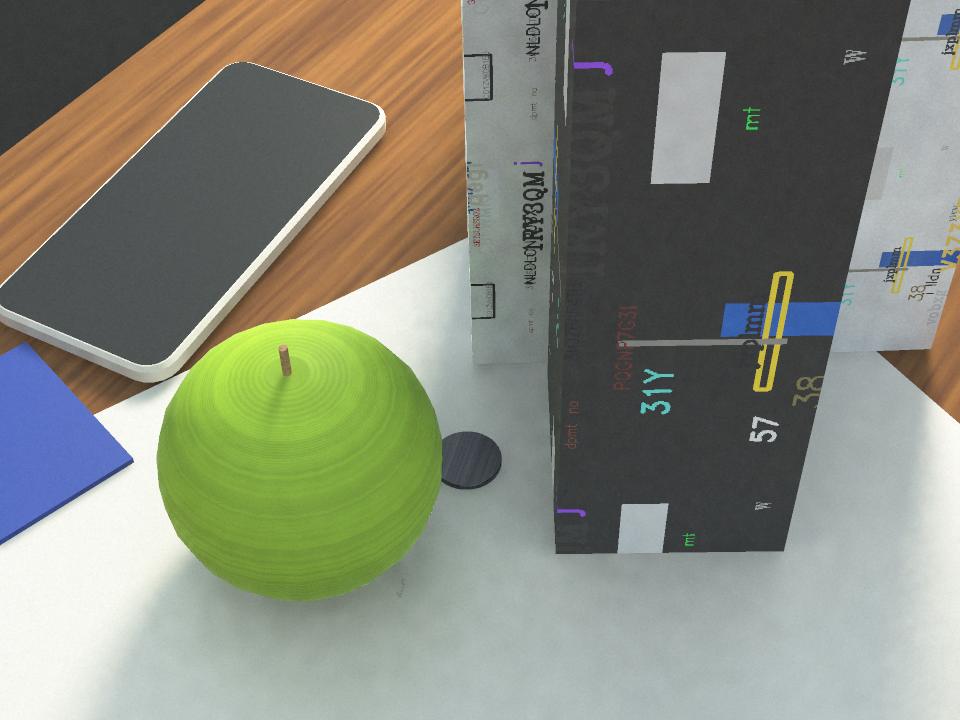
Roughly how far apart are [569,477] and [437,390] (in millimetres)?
87

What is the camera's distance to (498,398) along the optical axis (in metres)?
0.511

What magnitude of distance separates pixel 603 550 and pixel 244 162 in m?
0.214

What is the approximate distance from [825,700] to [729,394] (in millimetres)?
95

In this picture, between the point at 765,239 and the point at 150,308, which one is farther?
the point at 150,308

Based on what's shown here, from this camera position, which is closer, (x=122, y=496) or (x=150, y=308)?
(x=122, y=496)

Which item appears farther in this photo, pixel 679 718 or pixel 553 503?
pixel 553 503

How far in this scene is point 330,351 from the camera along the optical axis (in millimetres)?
427

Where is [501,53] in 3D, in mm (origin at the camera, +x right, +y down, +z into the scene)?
(6, -84, 425)

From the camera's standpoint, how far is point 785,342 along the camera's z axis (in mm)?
398

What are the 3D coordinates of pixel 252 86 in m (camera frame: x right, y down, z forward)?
(-0.090, -0.108, 0.610)

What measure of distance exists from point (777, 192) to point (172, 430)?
0.582 ft

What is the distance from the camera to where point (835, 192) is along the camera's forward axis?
1.178 feet

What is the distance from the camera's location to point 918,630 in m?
0.450

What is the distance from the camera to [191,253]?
0.547 meters

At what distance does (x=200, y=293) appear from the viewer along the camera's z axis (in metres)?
0.534

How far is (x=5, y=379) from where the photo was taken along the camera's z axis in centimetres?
51.7

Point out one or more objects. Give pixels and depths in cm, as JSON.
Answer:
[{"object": "phone", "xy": [190, 221], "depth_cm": 55.8}]
